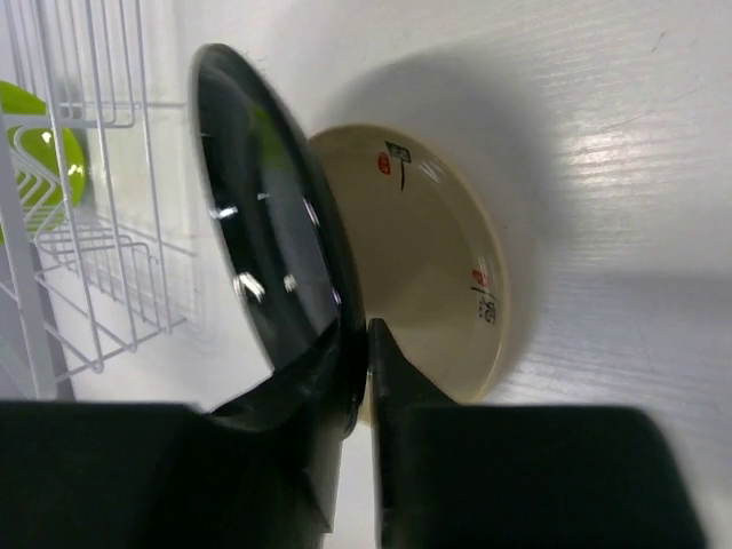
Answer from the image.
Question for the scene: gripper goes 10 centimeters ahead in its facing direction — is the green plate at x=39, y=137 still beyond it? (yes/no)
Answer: yes
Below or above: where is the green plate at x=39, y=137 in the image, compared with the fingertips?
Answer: above
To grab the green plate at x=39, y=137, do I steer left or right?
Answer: left
